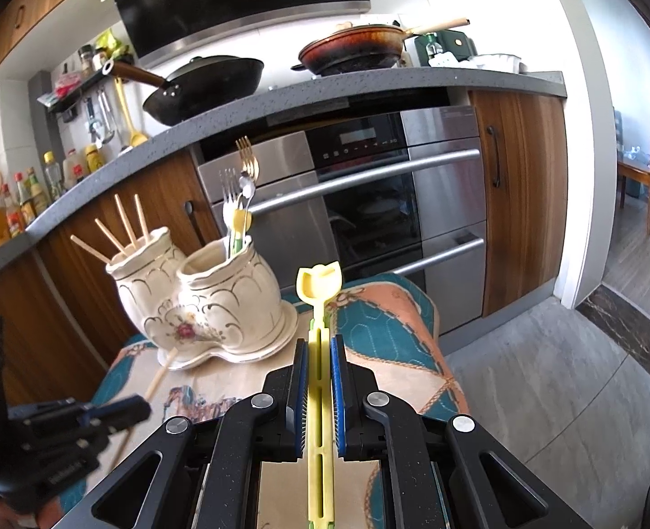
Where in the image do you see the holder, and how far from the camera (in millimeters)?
(212,304), 222 millimeters

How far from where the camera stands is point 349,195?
516 millimetres

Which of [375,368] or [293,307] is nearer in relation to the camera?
[375,368]

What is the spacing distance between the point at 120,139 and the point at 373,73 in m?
0.943

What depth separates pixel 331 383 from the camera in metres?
0.105

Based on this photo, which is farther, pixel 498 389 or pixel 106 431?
pixel 498 389

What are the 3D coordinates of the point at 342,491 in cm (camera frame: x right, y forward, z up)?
(1.2, 13.5, -14.6)

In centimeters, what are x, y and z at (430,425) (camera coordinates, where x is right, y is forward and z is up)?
(3.2, 7.0, -4.9)

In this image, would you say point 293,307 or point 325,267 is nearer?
point 325,267

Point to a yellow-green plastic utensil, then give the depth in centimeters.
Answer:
(319, 291), 14.4 centimeters

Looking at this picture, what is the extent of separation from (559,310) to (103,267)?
141.3 cm

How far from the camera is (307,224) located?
0.522 m

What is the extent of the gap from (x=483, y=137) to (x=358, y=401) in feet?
2.158

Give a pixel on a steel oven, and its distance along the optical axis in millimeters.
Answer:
(366, 205), 532 millimeters

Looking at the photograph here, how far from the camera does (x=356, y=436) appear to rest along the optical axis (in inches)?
2.63

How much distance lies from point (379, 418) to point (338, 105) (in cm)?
61.1

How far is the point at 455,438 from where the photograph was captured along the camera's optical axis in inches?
2.27

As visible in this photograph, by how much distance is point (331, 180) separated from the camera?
0.459 m

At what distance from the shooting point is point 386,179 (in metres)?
0.518

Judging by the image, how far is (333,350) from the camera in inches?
4.35
